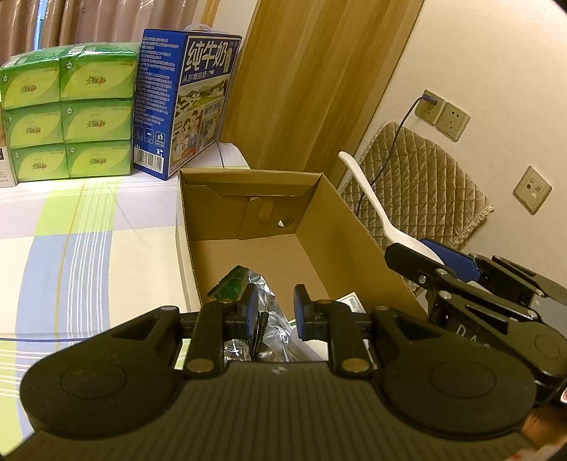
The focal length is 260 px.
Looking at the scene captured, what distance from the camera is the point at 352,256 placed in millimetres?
329

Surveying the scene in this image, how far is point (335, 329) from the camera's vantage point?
0.258ft

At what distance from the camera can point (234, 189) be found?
332mm

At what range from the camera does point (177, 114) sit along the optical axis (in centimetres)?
38.4

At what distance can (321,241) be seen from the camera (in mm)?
387

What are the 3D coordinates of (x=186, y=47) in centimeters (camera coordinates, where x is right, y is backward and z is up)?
(-13.6, -30.7, 26.2)

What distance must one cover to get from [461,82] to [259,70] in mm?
531

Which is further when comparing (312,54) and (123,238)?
(312,54)

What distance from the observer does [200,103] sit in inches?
17.48

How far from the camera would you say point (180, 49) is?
303 millimetres

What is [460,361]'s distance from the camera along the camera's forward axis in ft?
0.17

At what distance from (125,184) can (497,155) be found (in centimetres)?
81.5

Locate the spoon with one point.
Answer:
(378, 210)

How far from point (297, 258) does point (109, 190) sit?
0.34 meters

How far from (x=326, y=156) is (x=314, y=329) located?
0.79m

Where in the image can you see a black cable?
[261,321]

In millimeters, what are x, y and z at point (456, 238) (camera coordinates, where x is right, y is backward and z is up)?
(422, -528, -29)

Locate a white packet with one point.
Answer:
[351, 298]

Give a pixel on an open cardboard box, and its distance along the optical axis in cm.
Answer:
[248,173], 32.3 cm

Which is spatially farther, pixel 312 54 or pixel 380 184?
pixel 380 184

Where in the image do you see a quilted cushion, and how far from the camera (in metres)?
[418,184], 0.624 metres

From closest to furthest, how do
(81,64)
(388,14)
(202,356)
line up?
(202,356)
(81,64)
(388,14)

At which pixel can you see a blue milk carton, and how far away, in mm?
[184,103], 390 mm
